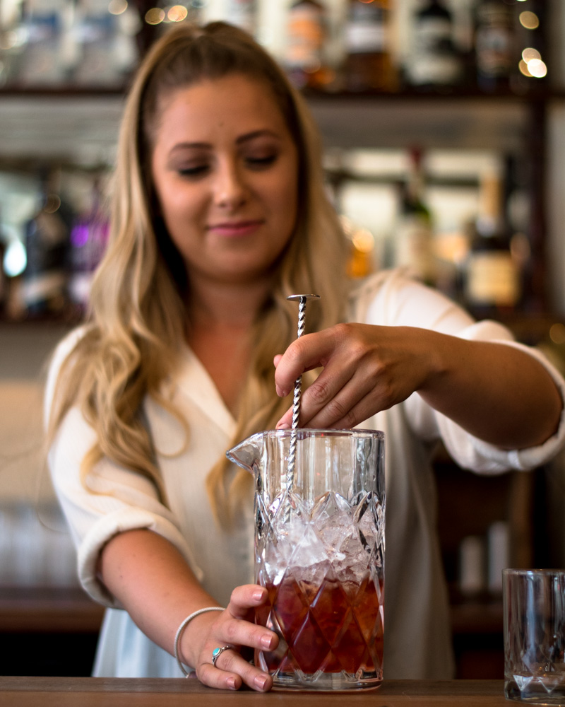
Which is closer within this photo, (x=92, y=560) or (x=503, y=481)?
(x=92, y=560)

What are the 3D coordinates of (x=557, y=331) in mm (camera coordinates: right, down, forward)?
(680, -55, 2012)

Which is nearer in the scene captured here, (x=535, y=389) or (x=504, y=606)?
(x=504, y=606)

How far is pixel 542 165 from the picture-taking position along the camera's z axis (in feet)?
6.61

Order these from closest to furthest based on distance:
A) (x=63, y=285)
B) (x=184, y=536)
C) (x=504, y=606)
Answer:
(x=504, y=606), (x=184, y=536), (x=63, y=285)

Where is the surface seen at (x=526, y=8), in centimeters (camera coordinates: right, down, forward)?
(63, -88, 209)

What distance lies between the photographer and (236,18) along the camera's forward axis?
6.84ft

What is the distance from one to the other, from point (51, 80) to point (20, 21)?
23 centimetres

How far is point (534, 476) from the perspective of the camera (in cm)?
208

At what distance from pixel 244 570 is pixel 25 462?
3.87ft

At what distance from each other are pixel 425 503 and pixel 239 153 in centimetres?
61

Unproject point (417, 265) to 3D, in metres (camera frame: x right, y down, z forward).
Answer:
(0.34, -0.22, 2.05)

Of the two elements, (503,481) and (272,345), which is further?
(503,481)

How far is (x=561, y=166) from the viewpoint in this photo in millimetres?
2141

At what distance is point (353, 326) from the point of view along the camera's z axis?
72cm

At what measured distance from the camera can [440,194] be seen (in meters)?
2.32

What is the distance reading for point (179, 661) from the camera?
2.68ft

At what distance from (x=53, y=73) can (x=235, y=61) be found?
1.03 metres

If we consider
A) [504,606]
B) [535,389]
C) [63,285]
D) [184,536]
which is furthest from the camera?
[63,285]

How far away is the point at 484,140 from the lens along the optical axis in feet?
7.34

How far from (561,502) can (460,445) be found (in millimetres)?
1150

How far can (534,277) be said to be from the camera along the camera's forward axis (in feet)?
6.55

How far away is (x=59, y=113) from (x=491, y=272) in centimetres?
120
